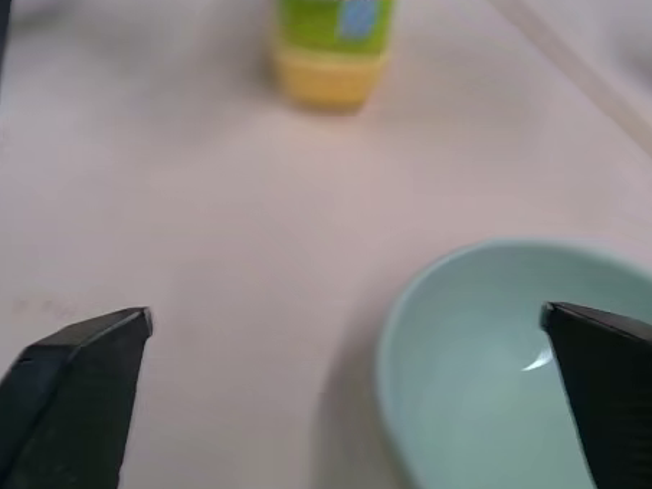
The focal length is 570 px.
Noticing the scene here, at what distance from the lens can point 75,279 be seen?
228 mm

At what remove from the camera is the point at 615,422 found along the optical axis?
7.8cm

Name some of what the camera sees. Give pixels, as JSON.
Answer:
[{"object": "bowl", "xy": [566, 420]}]

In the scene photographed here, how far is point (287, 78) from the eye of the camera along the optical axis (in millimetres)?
299

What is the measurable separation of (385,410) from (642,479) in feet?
0.40

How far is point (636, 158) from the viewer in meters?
0.33

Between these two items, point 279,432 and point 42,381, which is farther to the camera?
point 279,432

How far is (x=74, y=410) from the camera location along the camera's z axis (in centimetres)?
6.8

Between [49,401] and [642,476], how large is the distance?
0.07m

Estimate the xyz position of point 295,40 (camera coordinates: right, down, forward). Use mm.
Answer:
(-15, -98, 278)

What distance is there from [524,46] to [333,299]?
0.870 ft

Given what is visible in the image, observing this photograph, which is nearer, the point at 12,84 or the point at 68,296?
the point at 68,296

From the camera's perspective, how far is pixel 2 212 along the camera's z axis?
0.24 meters

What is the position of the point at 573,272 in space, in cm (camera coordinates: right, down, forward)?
(9.1, 1.0, 20.9)

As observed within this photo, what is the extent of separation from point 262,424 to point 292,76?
0.585 ft

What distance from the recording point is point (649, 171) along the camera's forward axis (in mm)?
327

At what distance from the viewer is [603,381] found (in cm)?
8.2

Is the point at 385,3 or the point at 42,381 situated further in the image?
the point at 385,3
